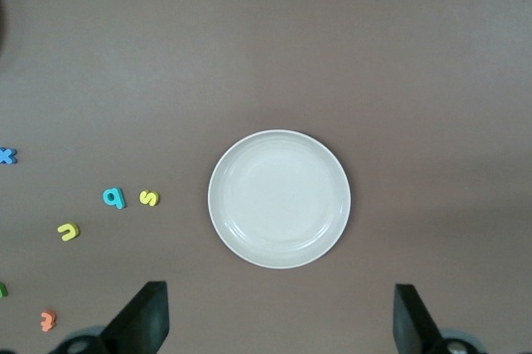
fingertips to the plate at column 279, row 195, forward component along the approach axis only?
38.9 cm
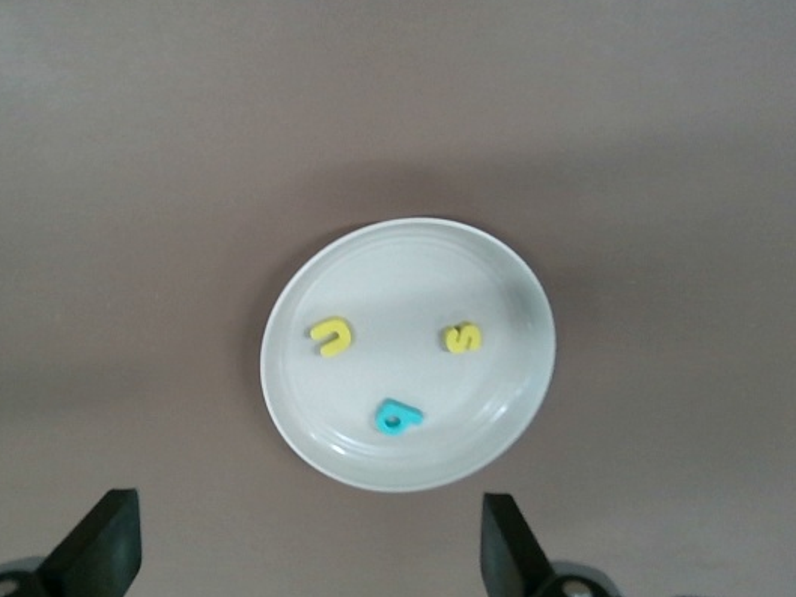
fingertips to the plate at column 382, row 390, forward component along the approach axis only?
24.8 cm
